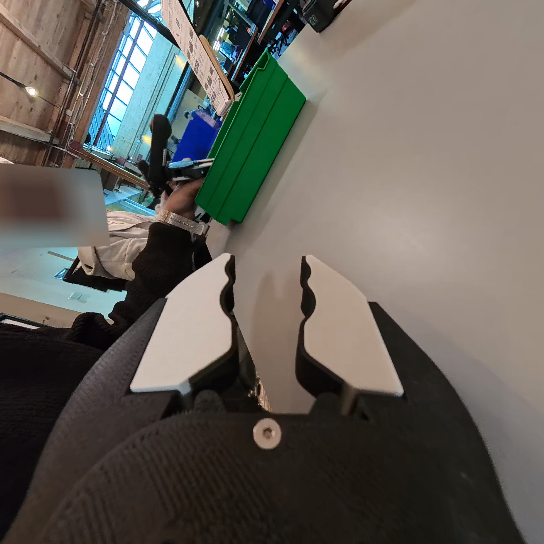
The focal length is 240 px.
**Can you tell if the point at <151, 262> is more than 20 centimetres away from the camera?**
yes

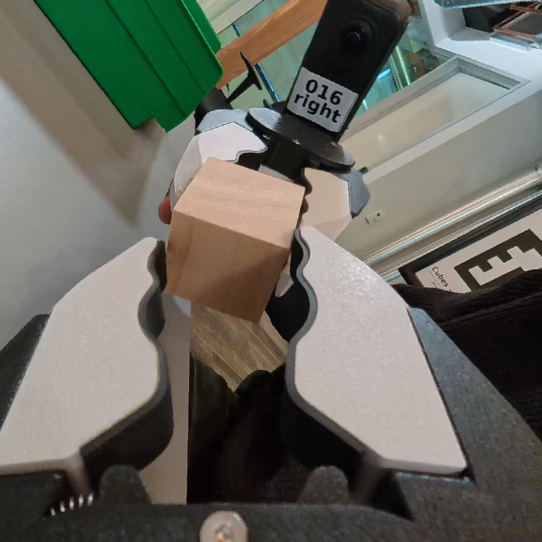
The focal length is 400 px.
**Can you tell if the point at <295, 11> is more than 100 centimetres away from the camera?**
yes

